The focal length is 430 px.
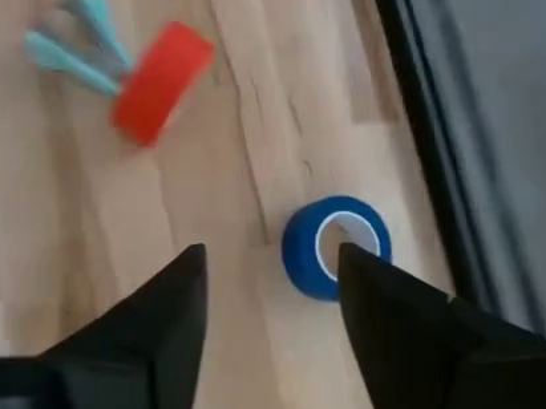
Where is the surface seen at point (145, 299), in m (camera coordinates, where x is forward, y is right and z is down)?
(0.074, -0.022, 0.017)

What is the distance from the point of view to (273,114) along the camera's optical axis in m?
0.274

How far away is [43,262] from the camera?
0.208 meters

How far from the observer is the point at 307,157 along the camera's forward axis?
27.9cm

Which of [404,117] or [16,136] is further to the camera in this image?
[404,117]

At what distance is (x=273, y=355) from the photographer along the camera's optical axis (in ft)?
0.828

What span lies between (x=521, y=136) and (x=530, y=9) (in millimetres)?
132

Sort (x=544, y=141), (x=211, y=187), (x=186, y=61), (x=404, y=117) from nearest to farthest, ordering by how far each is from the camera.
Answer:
(x=186, y=61)
(x=211, y=187)
(x=404, y=117)
(x=544, y=141)

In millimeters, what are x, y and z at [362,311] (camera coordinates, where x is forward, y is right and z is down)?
(92, 18, 22)

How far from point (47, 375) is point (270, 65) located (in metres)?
0.267

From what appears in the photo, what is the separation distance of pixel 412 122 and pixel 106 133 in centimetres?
21.0

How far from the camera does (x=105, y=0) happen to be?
244 millimetres

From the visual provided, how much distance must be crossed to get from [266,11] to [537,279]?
28.0cm

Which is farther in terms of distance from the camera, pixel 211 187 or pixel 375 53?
pixel 375 53

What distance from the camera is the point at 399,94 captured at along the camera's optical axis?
317 millimetres

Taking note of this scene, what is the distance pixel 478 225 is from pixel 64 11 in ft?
1.005

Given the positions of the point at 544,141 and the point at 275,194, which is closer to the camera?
the point at 275,194

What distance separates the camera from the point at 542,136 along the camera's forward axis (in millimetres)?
375

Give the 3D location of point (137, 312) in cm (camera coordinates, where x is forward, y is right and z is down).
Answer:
(6.9, -2.2, 1.8)

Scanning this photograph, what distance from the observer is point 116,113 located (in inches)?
8.17

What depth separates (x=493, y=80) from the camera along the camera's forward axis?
36.4cm

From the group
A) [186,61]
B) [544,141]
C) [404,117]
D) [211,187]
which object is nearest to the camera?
[186,61]

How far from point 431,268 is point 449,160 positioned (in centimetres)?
8.0
